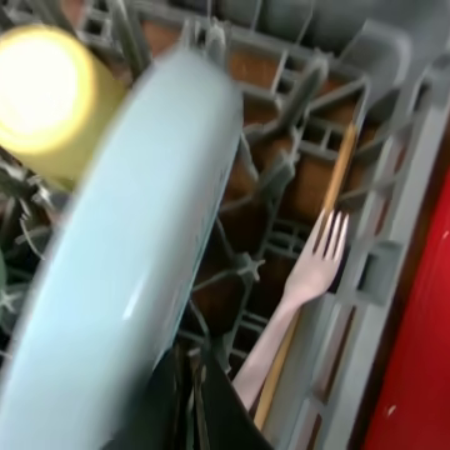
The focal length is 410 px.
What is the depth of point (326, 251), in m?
0.216
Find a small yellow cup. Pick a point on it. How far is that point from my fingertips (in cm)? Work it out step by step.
Where the fingertips would meet: at (188, 369), depth: about 9.5 cm
Small yellow cup: at (49, 94), depth: about 17.2 cm
Forward = object depth - fingertip depth = 17.2 - 9.5 = 7.7 cm
Right of the fingertips: about -6.0 cm
Down from the fingertips: about -9.0 cm
Total distance = sqrt(forward^2 + right^2 + down^2) = sqrt(7.7^2 + (-6.0)^2 + (-9.0)^2) = 13.3 cm
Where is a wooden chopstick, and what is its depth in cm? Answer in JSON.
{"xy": [346, 148], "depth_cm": 26.6}
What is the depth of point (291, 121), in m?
0.262
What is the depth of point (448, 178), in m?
0.274
